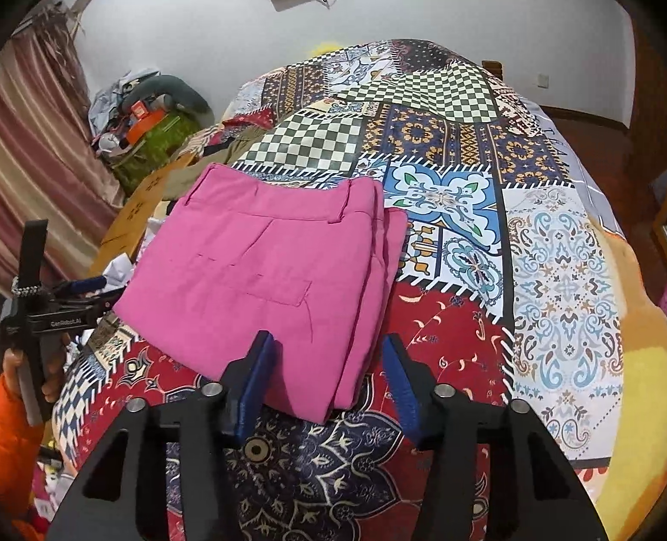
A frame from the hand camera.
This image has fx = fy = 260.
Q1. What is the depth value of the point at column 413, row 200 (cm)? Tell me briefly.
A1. That's 25.0 cm.

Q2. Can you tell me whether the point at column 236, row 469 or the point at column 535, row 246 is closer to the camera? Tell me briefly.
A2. Going with the point at column 236, row 469.

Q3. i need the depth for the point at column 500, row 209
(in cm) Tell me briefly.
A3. Somewhere near 23.0 cm.

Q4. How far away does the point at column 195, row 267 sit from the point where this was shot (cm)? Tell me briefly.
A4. 16.9 cm from the camera.

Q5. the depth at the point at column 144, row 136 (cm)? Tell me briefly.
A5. That's 110.8 cm.

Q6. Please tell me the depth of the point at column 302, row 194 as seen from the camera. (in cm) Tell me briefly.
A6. It's 20.5 cm away.

